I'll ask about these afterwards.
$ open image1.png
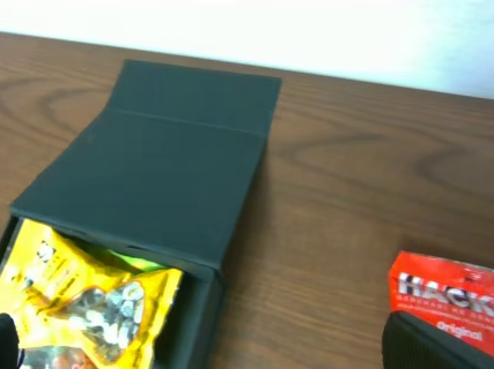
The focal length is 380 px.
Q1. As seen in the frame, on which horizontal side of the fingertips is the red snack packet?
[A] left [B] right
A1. B

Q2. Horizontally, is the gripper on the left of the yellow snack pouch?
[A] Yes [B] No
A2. B

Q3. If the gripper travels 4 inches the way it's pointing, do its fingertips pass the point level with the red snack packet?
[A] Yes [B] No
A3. B

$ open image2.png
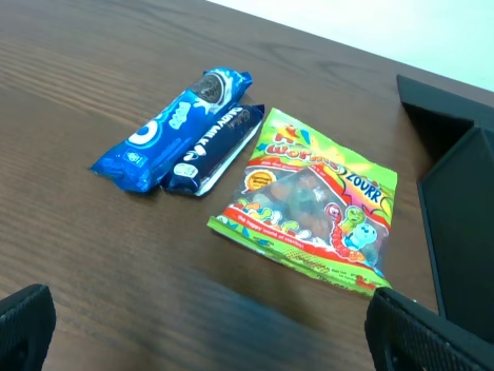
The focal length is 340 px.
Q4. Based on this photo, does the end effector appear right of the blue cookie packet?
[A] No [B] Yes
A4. B

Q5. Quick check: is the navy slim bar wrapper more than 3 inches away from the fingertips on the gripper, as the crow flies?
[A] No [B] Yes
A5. B

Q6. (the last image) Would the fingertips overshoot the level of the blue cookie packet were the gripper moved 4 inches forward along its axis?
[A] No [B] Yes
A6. A

